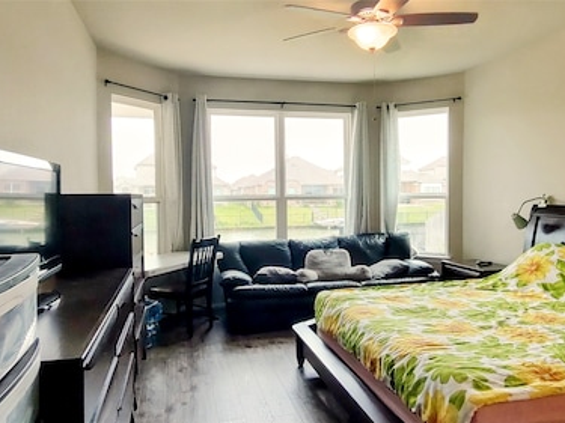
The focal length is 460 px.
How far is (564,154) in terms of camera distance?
3.83 meters

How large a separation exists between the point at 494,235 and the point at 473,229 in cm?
40

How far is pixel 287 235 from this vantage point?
5.69m

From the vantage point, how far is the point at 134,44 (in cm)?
415

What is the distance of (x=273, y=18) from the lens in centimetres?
352

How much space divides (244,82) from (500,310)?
150 inches

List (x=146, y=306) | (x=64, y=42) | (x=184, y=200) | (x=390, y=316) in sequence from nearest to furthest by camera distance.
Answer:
(x=390, y=316)
(x=64, y=42)
(x=146, y=306)
(x=184, y=200)

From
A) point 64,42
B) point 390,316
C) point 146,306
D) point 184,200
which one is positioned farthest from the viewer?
point 184,200

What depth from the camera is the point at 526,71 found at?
4.24 meters

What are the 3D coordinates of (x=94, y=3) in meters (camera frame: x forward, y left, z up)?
(3.28, 1.32, 1.46)

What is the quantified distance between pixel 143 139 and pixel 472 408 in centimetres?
428

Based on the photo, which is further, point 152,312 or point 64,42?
point 152,312

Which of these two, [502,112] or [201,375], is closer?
[201,375]

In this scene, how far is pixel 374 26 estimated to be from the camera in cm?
297

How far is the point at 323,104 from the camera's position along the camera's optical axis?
18.5ft

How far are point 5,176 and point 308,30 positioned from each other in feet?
9.01

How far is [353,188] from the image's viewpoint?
5605 millimetres

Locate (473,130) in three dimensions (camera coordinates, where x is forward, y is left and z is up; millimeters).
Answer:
(5145, -2131, 906)

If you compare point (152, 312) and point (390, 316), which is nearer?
point (390, 316)

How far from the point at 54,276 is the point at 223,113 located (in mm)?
3305

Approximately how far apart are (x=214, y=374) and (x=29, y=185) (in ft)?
6.40

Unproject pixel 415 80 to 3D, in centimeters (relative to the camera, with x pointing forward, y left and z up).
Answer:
(552, -158, 156)

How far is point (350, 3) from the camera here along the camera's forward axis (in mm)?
3191
